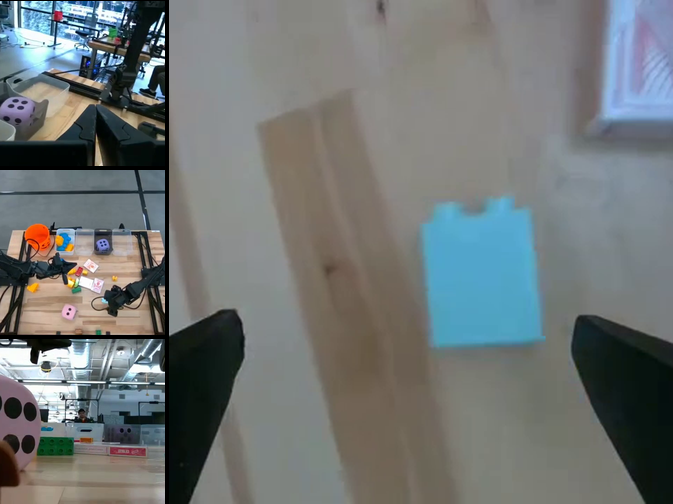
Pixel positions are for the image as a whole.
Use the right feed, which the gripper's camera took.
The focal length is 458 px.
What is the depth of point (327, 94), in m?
0.16
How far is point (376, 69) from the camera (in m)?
0.16
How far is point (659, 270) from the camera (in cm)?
13.9
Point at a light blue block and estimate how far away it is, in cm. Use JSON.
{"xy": [481, 275], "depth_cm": 13.6}
